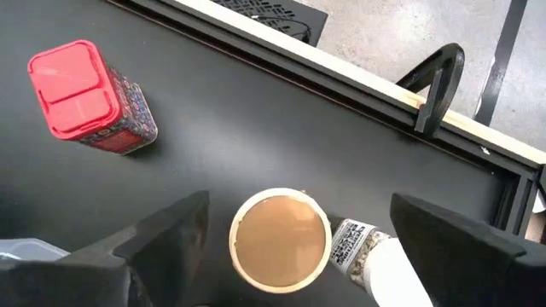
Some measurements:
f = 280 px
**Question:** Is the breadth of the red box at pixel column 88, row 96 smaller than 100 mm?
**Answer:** Yes

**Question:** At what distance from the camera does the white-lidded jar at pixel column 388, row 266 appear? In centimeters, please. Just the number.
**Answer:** 16

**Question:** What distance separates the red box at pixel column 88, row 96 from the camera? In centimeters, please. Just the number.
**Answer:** 19

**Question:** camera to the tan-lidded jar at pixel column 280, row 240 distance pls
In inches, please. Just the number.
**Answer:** 6

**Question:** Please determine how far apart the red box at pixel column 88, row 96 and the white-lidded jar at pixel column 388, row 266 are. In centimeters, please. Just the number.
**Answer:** 22

